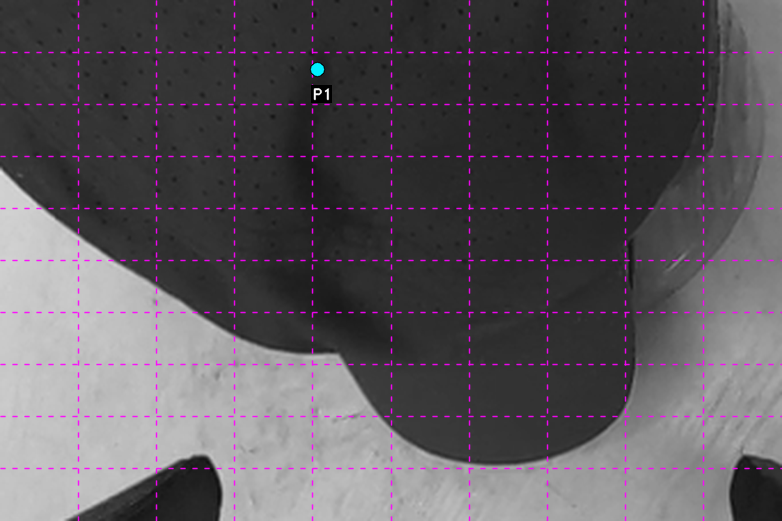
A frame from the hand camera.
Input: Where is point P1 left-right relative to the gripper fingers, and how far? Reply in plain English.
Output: It's 0.025 m to the left.
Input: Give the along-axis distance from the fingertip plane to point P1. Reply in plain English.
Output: Around 0.052 m to go.
